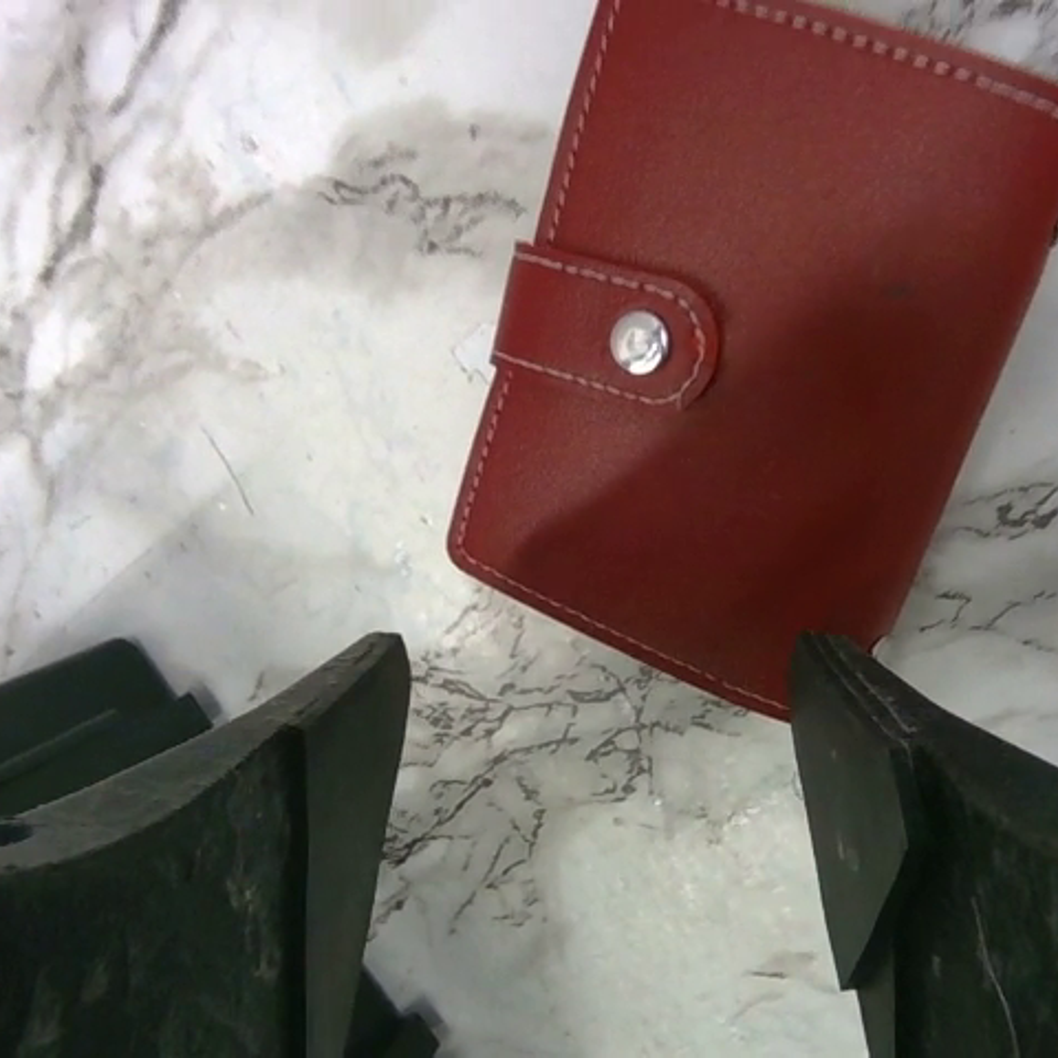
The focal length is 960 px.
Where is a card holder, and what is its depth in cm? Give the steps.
Position in the image: (776, 270)
Endpoints: (531, 241), (974, 426)
Apparent span = sqrt((974 - 531)^2 + (426 - 241)^2) = 480 px
True span ≈ 7.4 cm
Distance = focal length * true span / apparent span = 960 * 7.4 / 480 = 14.8 cm
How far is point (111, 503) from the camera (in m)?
0.215
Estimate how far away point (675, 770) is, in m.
0.189
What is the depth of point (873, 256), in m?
0.135
